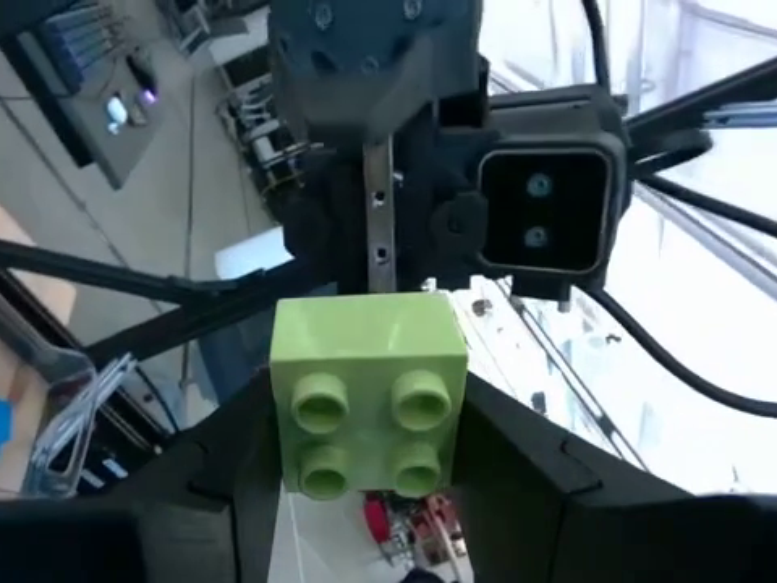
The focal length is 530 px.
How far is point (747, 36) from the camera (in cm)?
235.6
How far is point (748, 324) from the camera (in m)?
2.59
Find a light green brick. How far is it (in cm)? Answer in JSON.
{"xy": [369, 358], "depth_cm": 8.0}
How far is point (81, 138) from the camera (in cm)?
87.1
